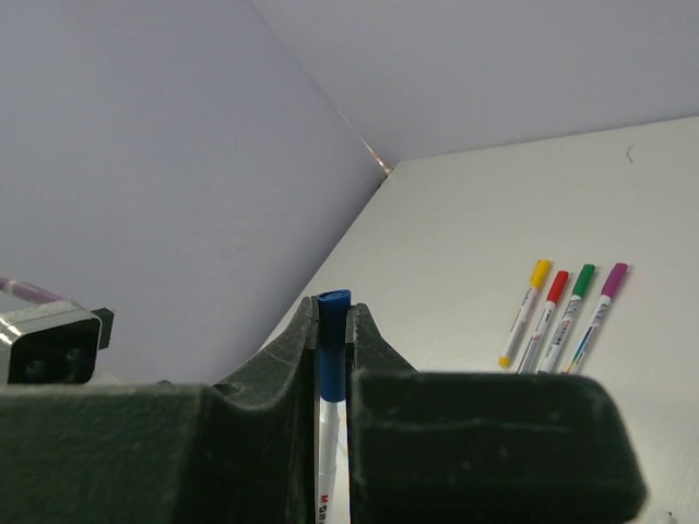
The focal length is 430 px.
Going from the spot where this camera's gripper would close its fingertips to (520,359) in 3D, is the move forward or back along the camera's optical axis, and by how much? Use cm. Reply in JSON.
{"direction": "forward", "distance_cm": 29.5}

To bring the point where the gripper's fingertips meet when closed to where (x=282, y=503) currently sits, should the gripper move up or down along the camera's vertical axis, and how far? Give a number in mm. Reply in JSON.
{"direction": "down", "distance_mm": 18}

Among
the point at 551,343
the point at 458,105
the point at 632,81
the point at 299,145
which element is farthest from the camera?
the point at 299,145

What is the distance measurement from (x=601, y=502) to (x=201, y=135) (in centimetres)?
80.4

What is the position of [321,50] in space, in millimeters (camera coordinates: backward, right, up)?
(-788, -67, 384)

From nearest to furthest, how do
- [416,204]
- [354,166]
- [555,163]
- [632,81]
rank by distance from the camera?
1. [632,81]
2. [555,163]
3. [416,204]
4. [354,166]

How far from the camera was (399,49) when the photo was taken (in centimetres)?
68.9

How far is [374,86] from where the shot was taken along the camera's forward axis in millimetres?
793

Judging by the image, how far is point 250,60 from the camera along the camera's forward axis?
0.786m

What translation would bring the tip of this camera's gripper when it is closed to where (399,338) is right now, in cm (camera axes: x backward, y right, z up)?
(-42.8, 5.9, -9.1)

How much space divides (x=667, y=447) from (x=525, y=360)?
135mm

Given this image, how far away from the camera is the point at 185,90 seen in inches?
28.38

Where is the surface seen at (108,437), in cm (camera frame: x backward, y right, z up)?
(-3.2, -1.8, -1.3)

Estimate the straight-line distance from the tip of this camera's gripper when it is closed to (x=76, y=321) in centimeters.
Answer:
14.8

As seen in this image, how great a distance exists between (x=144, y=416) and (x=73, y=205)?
28.95 inches

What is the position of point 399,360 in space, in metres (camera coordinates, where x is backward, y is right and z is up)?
(-0.093, 0.009, -0.022)

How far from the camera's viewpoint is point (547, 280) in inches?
19.33

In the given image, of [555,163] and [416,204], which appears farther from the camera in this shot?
[416,204]

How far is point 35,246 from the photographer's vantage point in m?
0.612

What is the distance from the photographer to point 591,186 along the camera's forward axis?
544mm

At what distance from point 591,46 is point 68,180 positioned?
73.8cm

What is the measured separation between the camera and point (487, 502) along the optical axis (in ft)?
0.094

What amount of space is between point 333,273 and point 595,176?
1.474 ft

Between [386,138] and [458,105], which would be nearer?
[458,105]

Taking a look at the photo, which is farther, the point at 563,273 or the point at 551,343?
the point at 563,273

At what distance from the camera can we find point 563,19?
0.512 metres

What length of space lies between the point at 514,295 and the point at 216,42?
2.134 ft
